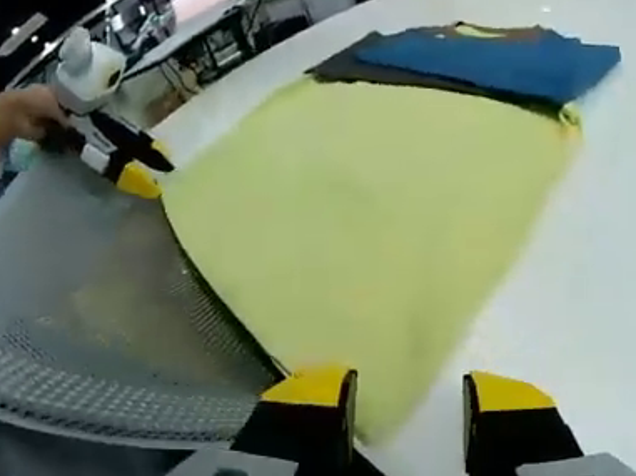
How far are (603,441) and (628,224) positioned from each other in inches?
4.60

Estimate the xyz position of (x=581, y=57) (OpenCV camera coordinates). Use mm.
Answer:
(246, -175, 235)

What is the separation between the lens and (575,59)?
237 millimetres

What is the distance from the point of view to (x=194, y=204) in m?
0.330

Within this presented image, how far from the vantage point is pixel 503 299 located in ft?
0.477

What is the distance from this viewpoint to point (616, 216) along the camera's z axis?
0.140 meters

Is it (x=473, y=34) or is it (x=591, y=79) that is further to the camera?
(x=473, y=34)

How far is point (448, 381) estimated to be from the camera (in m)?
0.133

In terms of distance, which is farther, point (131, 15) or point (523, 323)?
point (131, 15)

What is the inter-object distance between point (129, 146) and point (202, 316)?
24.9 cm

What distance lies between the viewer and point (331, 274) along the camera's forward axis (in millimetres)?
200

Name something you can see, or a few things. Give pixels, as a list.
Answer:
- chair (77, 314)

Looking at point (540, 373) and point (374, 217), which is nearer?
point (540, 373)

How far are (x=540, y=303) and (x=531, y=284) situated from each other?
0.011 m

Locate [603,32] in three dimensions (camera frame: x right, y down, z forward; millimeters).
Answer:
(342, -260, 275)

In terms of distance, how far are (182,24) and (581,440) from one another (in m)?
1.146

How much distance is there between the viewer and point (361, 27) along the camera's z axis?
57.7 centimetres

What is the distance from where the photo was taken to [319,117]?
0.345 metres
